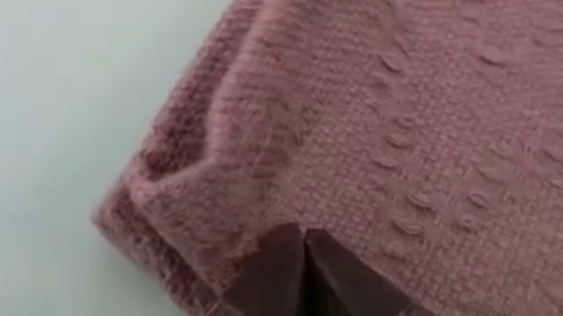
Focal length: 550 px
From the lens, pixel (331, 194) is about 12.0 cm away.
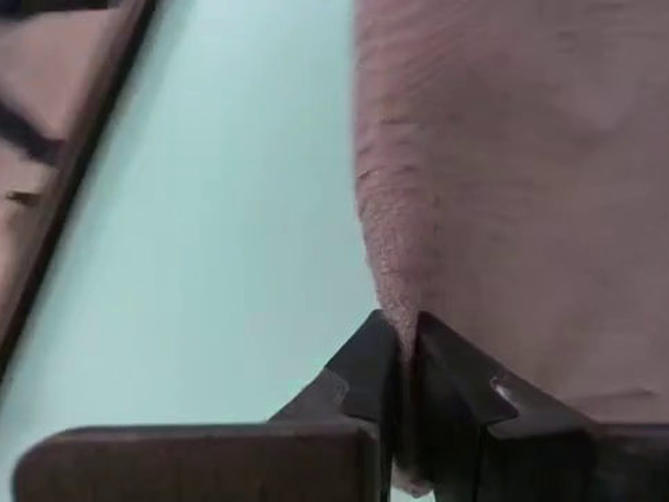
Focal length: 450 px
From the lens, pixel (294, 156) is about 24.3 cm away.
